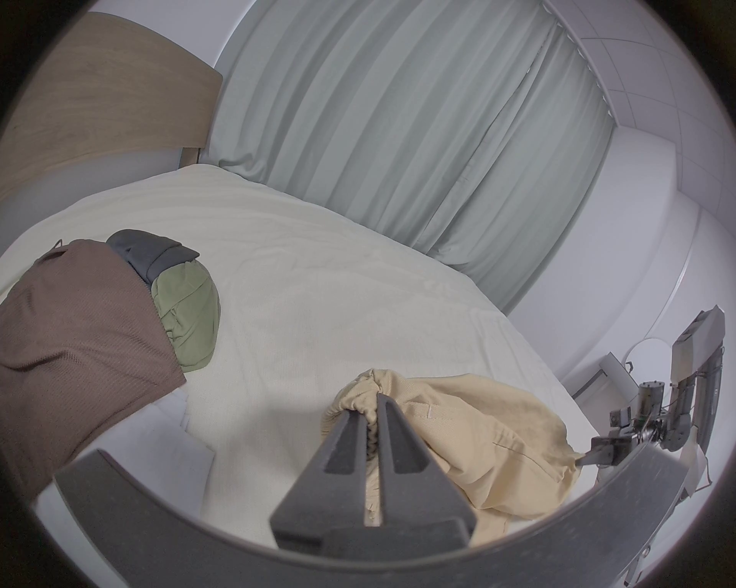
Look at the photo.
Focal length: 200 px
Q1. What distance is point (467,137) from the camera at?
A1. Around 920 mm.

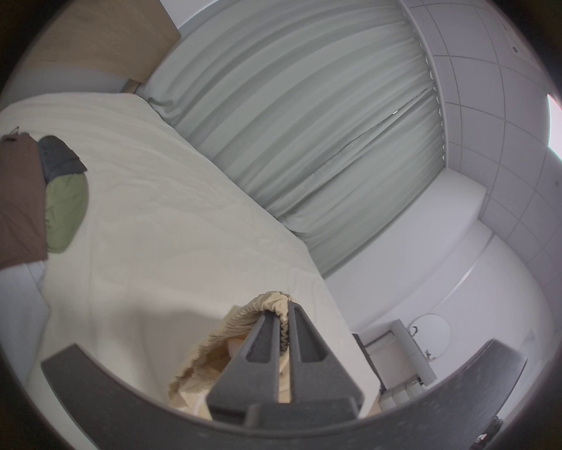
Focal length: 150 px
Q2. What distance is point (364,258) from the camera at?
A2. Around 1884 mm.

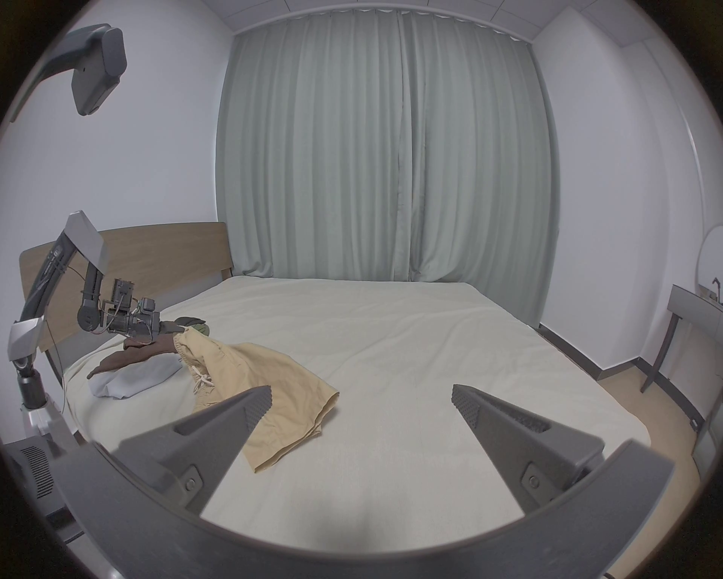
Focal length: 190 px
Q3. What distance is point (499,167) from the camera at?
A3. Around 1098 mm.

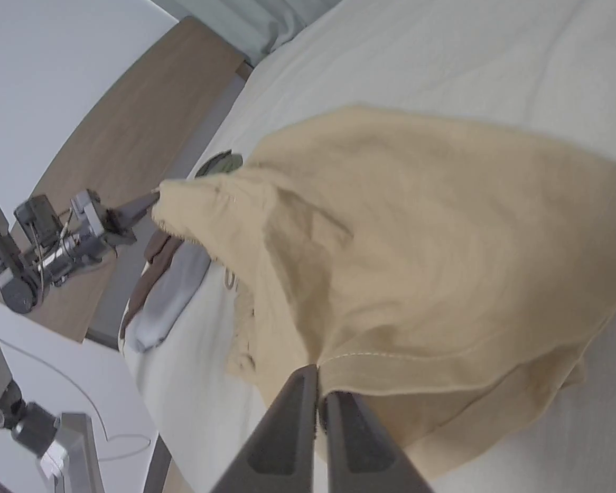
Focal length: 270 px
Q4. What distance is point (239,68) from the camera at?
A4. Around 1243 mm.

